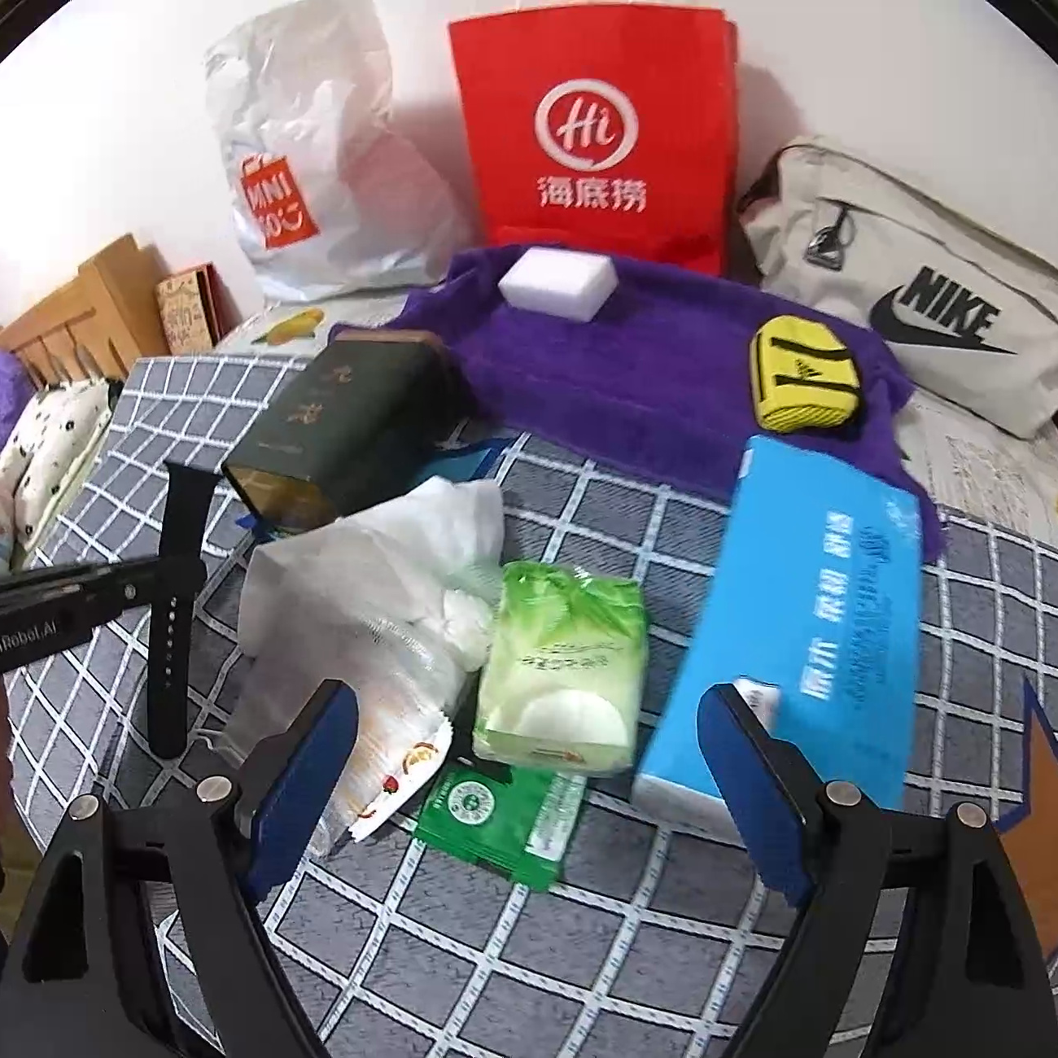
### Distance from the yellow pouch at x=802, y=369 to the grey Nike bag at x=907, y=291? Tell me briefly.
Straight line: 135 mm.

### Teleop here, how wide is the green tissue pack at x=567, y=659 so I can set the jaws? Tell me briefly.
54 mm, roughly.

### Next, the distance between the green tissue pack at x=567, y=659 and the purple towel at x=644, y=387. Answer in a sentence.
My estimate is 204 mm.

